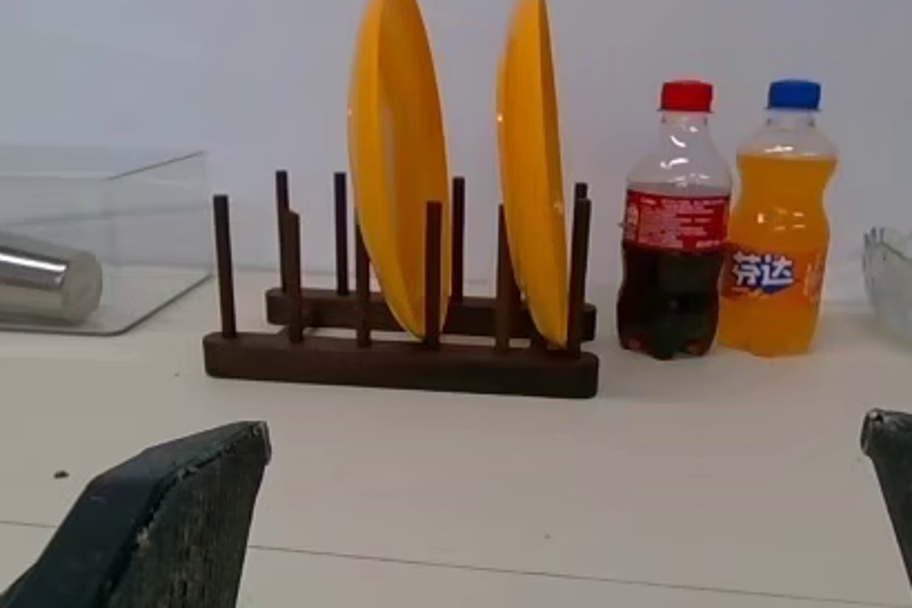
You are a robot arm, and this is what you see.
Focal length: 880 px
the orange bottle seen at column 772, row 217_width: 5.5 cm
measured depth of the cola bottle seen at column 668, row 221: 47.7 cm
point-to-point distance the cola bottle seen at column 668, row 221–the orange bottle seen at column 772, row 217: 6.3 cm
